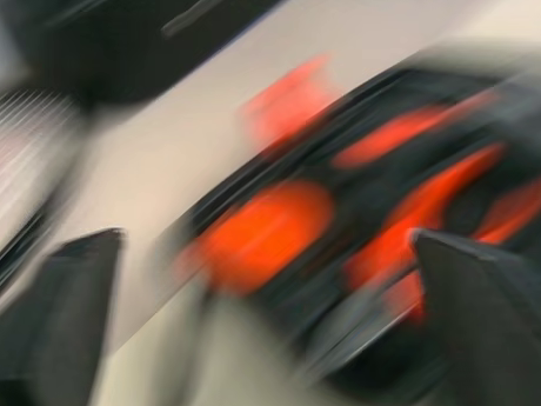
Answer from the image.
Depth reading at the surface at x=288, y=291?

8.1 inches.

Need the camera-distance difference: the surface at x=265, y=186 minus the surface at x=152, y=327.

1.4 inches.

Which of the two, the surface at x=93, y=299 or the surface at x=372, y=158, is further from the camera?

The surface at x=372, y=158.

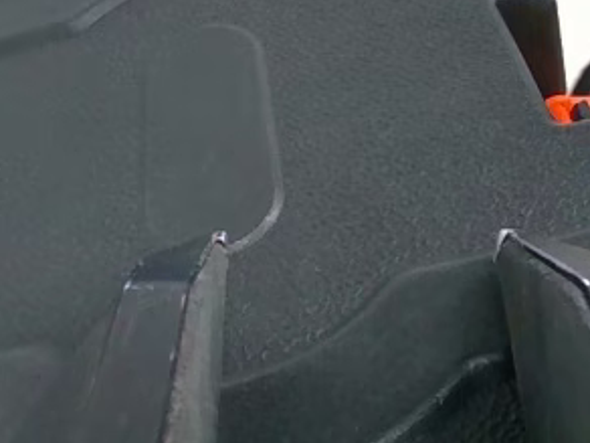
Depth reading at the surface at x=441, y=81?

4.9 inches.

Which of the two, the surface at x=104, y=322 or the surface at x=199, y=90, is further from the camera?

The surface at x=199, y=90.

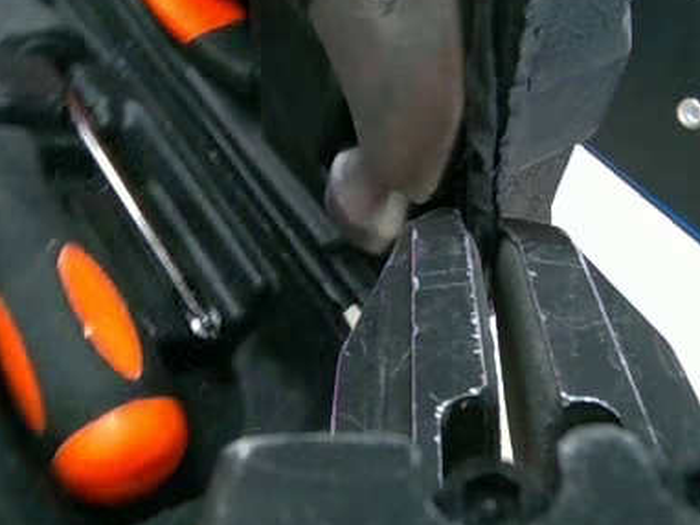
Depth reading at the surface at x=136, y=48?

7.4 inches.

Which of the two, the surface at x=361, y=325 or the surface at x=101, y=267, is further from the camera?

The surface at x=101, y=267.

